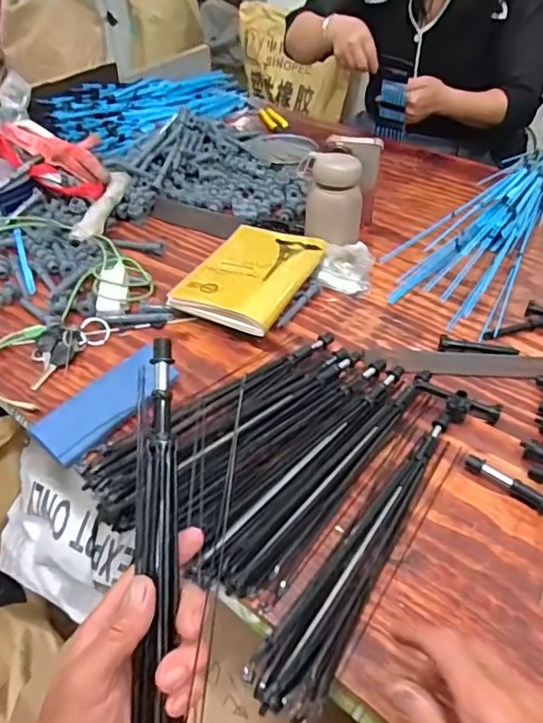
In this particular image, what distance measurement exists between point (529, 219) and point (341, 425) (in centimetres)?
48.2

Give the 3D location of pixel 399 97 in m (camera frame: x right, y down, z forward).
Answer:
(0.246, -0.506, 1.031)

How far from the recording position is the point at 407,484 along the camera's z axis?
51.5cm

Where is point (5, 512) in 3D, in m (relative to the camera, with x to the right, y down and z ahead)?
(-0.451, 0.255, 0.911)

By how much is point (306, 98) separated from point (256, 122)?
69.1 centimetres

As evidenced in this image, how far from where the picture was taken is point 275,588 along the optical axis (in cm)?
46.1

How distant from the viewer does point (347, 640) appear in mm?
437

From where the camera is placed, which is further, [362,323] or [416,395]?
[362,323]

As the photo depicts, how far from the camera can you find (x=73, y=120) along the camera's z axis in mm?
1036

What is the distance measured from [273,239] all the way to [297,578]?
47.8 cm

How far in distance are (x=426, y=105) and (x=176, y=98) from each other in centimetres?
54.8

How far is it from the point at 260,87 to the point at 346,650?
72.95 inches

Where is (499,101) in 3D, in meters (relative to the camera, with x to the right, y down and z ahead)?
(0.450, -0.513, 1.062)

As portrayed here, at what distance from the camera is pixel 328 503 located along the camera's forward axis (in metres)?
0.515

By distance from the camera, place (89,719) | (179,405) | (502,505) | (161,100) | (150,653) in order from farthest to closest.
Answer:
(161,100) → (179,405) → (502,505) → (150,653) → (89,719)

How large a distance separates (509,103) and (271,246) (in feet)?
2.279

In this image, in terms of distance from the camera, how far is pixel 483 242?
756mm

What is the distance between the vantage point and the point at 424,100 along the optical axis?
103.4 cm

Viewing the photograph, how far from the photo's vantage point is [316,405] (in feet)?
1.910

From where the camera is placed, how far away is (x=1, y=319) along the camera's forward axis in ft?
2.346

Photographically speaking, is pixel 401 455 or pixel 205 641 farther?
pixel 401 455

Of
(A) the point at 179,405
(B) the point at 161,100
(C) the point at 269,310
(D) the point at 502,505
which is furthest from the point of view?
(B) the point at 161,100

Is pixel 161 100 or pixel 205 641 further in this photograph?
pixel 161 100
